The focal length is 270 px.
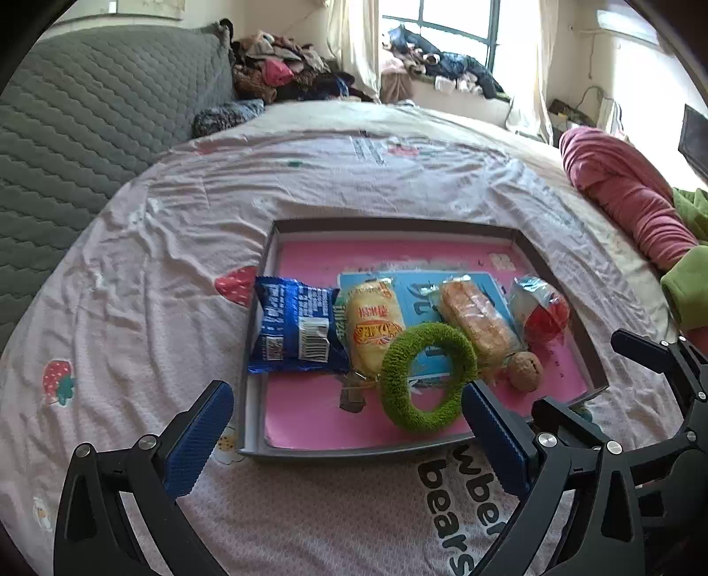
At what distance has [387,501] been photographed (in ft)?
0.459

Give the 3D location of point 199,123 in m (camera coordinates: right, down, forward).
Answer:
(-0.559, -0.669, 0.737)

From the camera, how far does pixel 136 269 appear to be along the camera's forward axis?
0.847 feet

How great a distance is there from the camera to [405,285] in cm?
25.7

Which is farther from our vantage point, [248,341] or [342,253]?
[342,253]

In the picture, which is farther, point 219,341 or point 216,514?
point 219,341

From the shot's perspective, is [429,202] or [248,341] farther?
[429,202]

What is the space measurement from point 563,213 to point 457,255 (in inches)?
14.27

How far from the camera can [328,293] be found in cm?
21.1

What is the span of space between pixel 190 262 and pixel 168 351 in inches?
4.41

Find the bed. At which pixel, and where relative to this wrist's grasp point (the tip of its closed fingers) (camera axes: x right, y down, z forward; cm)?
[309, 186], offset (-5.9, -20.5, 23.9)

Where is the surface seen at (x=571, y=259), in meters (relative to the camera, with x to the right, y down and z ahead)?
(0.337, -0.067, 0.310)

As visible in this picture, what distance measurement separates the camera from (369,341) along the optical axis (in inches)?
7.33

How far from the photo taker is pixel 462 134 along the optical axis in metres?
0.801

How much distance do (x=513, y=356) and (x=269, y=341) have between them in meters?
0.185

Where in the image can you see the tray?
(442, 449)

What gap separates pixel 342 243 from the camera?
0.961 ft

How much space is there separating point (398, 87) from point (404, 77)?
126 millimetres

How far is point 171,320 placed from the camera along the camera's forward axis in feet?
0.721
